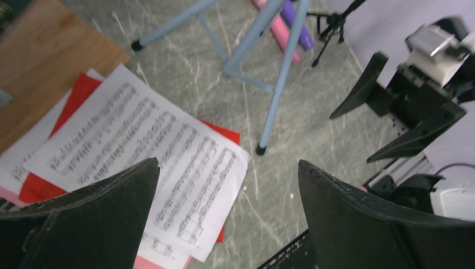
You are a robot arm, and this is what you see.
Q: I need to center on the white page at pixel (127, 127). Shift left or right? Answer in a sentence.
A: Relative to the end effector, the white page at pixel (127, 127) falls on the left.
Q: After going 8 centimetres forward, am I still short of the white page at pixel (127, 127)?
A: yes
